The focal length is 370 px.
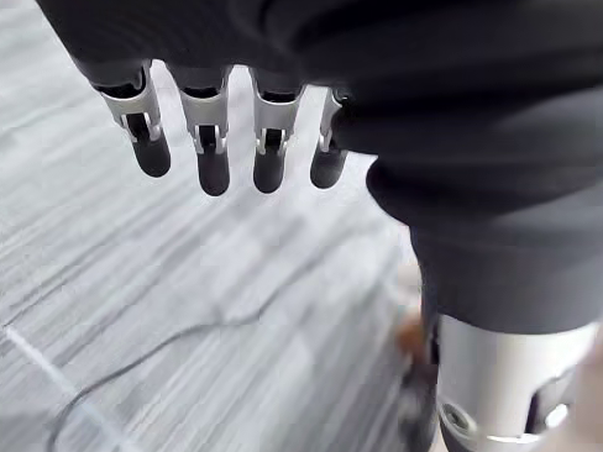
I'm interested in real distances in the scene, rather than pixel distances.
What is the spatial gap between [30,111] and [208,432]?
686 mm

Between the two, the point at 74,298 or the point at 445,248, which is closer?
the point at 445,248

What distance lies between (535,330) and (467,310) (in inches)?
0.48

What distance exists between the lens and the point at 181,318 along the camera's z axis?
62.1 centimetres

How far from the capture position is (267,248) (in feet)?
2.47

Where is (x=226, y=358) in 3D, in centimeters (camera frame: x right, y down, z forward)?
(-12.5, 22.2, 61.5)

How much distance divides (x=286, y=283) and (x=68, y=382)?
0.38m

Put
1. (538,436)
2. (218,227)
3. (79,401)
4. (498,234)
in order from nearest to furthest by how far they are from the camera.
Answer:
1. (498,234)
2. (538,436)
3. (79,401)
4. (218,227)

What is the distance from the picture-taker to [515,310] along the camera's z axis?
0.236 feet

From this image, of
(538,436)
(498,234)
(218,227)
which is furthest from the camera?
(218,227)

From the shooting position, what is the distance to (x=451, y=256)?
0.07m

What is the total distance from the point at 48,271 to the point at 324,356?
0.48 meters

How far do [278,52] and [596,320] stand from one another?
0.08 meters

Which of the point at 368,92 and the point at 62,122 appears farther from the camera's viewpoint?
the point at 62,122

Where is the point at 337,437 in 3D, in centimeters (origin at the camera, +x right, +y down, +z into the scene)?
(6.0, 35.3, 61.8)

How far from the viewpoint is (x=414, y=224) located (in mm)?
73

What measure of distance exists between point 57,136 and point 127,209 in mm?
209

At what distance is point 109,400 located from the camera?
1.716 feet

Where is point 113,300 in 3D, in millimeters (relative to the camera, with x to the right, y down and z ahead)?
(-306, 121, 595)

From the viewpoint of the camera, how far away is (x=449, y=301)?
8.2cm

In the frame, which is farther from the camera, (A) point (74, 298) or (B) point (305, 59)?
(A) point (74, 298)

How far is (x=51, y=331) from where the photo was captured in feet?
1.77

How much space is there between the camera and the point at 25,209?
0.62 m
